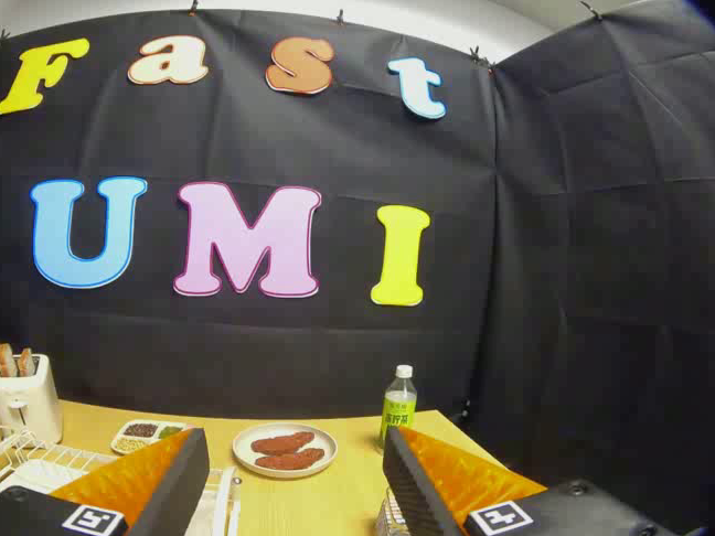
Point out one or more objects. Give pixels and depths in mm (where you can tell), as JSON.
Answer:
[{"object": "white toaster", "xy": [23, 399], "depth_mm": 377}, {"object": "green-labelled bottle", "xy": [398, 407], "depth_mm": 622}, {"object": "small sectioned tray", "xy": [145, 436], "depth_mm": 550}, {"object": "plate", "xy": [285, 451], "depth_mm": 593}, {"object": "wire basket", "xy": [396, 527]}]

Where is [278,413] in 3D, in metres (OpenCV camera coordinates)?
(-0.195, 0.433, 0.853)

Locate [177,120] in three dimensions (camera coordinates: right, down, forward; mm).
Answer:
(-447, -449, 778)

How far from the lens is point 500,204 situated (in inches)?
44.68

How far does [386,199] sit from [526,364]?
68.8 centimetres

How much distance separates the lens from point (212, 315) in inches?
31.71

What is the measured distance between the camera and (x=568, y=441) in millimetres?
763

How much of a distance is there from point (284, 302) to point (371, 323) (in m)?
0.247

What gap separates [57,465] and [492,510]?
0.656 m

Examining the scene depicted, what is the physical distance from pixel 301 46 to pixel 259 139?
0.420m

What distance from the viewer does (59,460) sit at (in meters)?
0.378

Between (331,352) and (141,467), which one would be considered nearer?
(141,467)

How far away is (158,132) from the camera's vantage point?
0.759 meters

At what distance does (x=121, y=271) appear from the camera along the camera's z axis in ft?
2.372

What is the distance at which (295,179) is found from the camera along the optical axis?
0.894 metres

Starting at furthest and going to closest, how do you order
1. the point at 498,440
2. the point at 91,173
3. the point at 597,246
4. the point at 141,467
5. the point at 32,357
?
the point at 498,440
the point at 597,246
the point at 91,173
the point at 32,357
the point at 141,467

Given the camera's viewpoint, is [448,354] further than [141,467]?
Yes

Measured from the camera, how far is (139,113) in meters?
0.738
